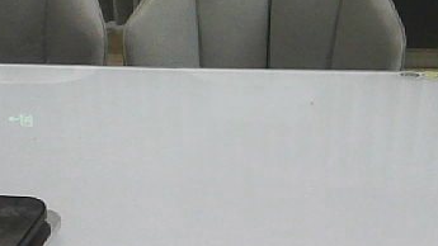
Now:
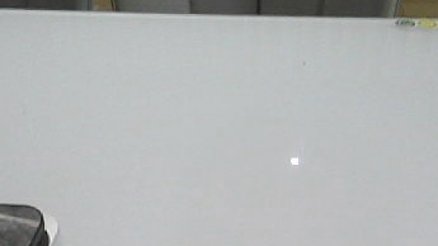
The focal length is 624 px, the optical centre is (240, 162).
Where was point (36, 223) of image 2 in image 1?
[37, 212]
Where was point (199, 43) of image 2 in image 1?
[209, 88]
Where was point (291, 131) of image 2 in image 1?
[299, 154]
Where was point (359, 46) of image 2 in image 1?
[366, 91]
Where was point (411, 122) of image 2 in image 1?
[420, 149]
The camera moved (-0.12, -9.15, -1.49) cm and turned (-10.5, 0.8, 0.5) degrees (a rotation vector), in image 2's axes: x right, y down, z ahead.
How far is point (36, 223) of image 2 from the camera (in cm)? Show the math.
Match in image 1: (37, 212)
Lens distortion: small
Corrected for the turn = (37, 212) rotated by (10.5, -0.8, -0.5) degrees = (27, 99)
Shift in y = 99 - 223 = -124 px
Pixels from centre = 99 - 162 = -63 px
Depth = (focal length × move down - pixels from centre × move ahead) / shift = (624 × (-9.15) - (-63) × (-1.49)) / (-124) = (-5709.6 - 93.87) / (-124) = -5803.47 / (-124) = 46.8 cm
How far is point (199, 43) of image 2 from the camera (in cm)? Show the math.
Match in image 1: (209, 88)
Lens distortion: small
Corrected for the turn = (209, 88) rotated by (10.5, -0.8, -0.5) degrees = (198, -32)
Shift in y = -32 - 43 = -75 px
Pixels from centre = -32 - 162 = -194 px
Depth = (focal length × move down - pixels from centre × move ahead) / shift = (624 × (-9.15) - (-194) × (-1.49)) / (-75) = (-5709.6 - 289.06) / (-75) = -5998.66 / (-75) = 80.0 cm
